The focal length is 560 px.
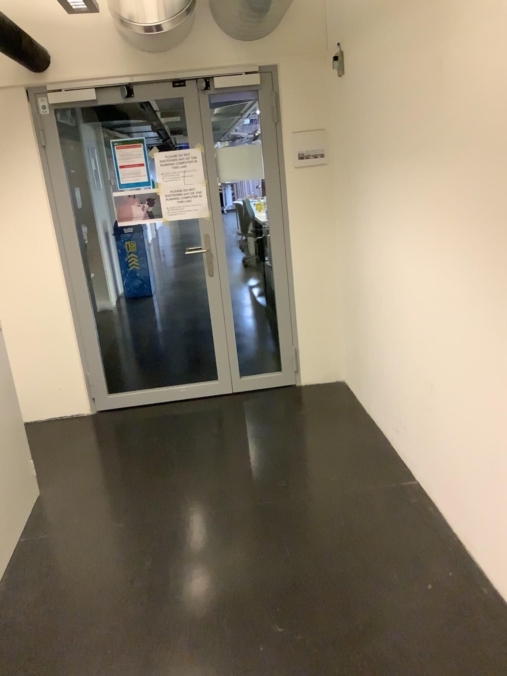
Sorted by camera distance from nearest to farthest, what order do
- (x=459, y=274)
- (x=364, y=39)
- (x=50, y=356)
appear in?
1. (x=459, y=274)
2. (x=364, y=39)
3. (x=50, y=356)

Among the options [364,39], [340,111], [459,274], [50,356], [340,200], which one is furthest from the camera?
[50,356]

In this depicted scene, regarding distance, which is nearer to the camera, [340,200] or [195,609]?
[195,609]

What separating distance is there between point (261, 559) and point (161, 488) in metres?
0.79

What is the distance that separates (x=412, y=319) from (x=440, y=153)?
0.78m

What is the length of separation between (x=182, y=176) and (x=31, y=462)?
6.39ft

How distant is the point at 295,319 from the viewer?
12.8ft

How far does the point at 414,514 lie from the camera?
2496 mm

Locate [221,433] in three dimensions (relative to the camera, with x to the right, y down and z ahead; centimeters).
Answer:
(-19, 63, 344)

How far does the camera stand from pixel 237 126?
3615 mm

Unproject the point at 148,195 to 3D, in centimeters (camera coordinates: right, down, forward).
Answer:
(-67, -87, 360)

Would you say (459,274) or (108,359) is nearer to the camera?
(459,274)

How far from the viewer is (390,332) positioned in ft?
9.38

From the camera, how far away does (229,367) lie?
13.0ft

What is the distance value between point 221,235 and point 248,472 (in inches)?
61.2

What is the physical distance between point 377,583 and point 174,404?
6.98 ft

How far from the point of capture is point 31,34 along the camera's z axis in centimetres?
323

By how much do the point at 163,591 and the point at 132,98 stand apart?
2727mm

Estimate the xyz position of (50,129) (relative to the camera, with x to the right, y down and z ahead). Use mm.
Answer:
(-1217, -1212, 3387)

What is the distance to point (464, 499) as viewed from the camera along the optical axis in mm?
2172

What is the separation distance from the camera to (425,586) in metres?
2.08

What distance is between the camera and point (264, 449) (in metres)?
3.20

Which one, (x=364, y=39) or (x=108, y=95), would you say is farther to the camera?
(x=108, y=95)
